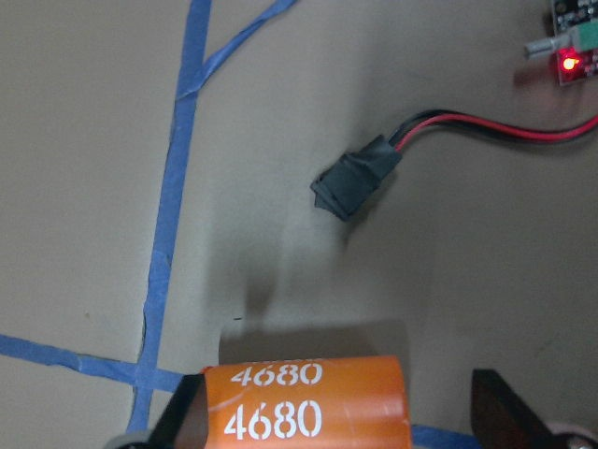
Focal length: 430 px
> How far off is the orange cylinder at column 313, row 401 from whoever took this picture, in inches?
Roughly 6.1 in from the viewpoint.
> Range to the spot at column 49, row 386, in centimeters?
Approximately 20.7 cm.
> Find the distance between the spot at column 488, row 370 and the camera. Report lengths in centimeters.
That's 14.1 cm.
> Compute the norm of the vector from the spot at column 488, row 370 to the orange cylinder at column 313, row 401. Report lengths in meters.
Looks like 0.061 m.
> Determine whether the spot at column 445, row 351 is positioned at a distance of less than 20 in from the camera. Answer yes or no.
Yes.
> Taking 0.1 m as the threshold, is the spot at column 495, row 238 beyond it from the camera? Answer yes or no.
Yes.
